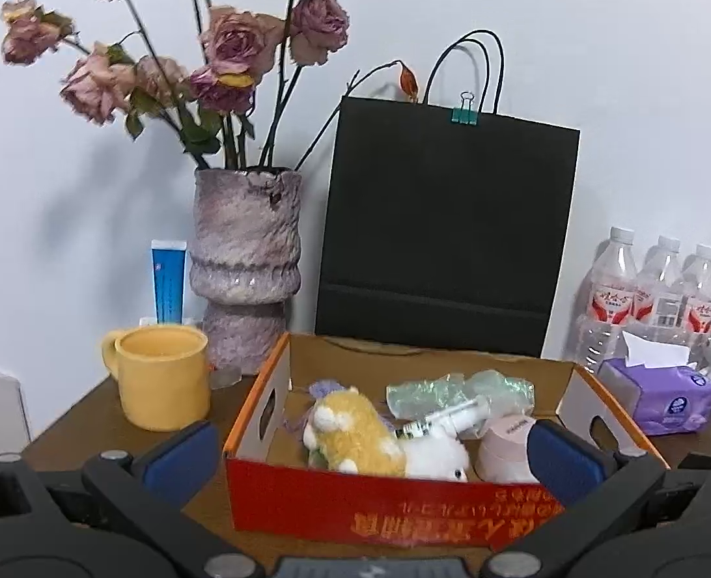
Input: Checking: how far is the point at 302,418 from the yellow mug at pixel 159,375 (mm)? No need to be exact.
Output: Around 149 millimetres, point to point.
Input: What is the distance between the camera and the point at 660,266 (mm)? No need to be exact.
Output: Depth: 563 millimetres.
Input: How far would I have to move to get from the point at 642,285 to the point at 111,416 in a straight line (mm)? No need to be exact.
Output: About 662 millimetres.
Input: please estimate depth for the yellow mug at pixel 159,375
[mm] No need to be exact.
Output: Its depth is about 416 millimetres.
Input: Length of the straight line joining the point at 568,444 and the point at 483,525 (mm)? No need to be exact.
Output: Roughly 233 millimetres in a straight line.
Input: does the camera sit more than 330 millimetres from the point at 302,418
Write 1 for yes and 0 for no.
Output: 1
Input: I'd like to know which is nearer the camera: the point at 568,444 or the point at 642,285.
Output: The point at 568,444 is the nearer one.
